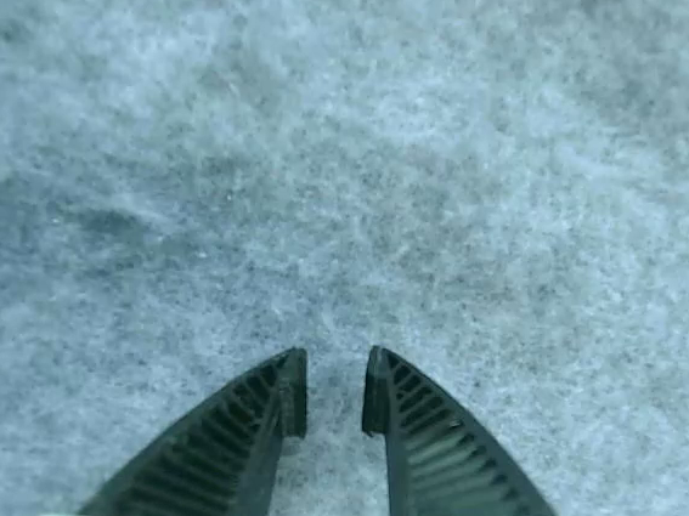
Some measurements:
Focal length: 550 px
what is distance of pixel x=634, y=238 to the camera
A. 8 cm
B. 14 cm
C. 22 cm
D. 37 cm
B
What's the spatial distance between pixel x=50, y=40 and pixel x=328, y=293?
A. 28 cm
B. 12 cm
C. 18 cm
D. 8 cm
D
how far pixel x=52, y=453 from pixel x=634, y=238
A. 109 cm
B. 28 cm
C. 14 cm
D. 55 cm
C
distance from camera to pixel x=7, y=505?
A. 11 cm
B. 30 cm
C. 18 cm
A
How far away does pixel x=101, y=255 sit from the point where this was shot?
A. 24 cm
B. 11 cm
B
Along the viewing direction, how far away is pixel x=52, y=453?
A. 24 cm
B. 11 cm
B
